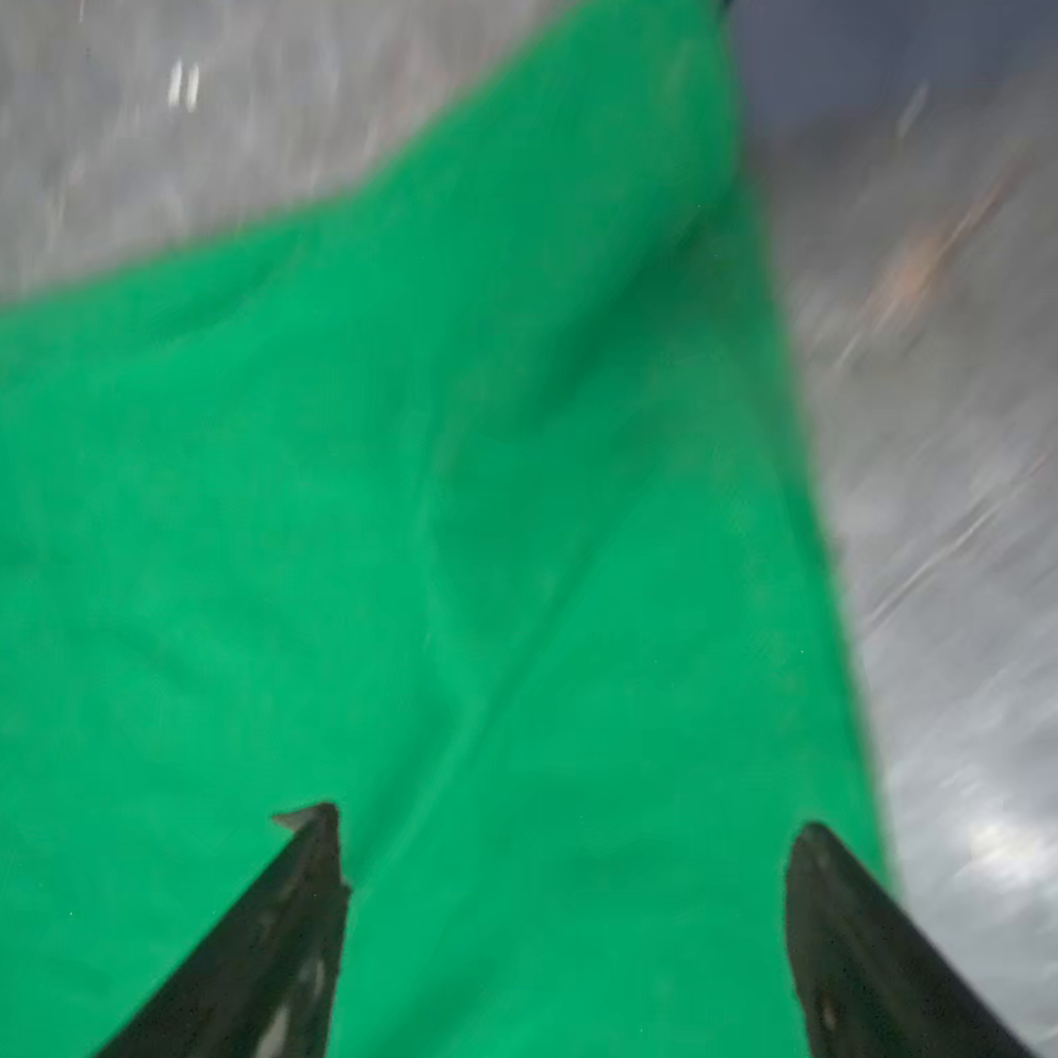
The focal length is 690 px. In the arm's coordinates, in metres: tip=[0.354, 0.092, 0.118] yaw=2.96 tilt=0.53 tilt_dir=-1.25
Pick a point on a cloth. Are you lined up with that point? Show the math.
Cloth: at (346, 511)
Going straight down, the gripper lands at: (665, 646)
Error right in the image ≈ -0.099 m
Error up in the image ≈ 0.035 m
Image right, in the arm's axes = (cos(yaw), sin(yaw)) = (cos(2.96), sin(2.96)) = (-0.984, 0.181)
Image up, in the arm's axes = (-sin(yaw), cos(yaw)) = (-0.181, -0.984)
Move = error right * image right + error up * image up = -0.099 * (-0.984, 0.181) + 0.035 * (-0.181, -0.984) = (0.091, -0.052) m
Target = tip + move = (0.354, 0.092) + (0.091, -0.052) = (0.445, 0.040) m
Distance to move = sqrt(0.091^2 + (-0.052)^2) = 0.105 m
Lined up (within 0.02 m)? 0.105 >= 0.02, so no
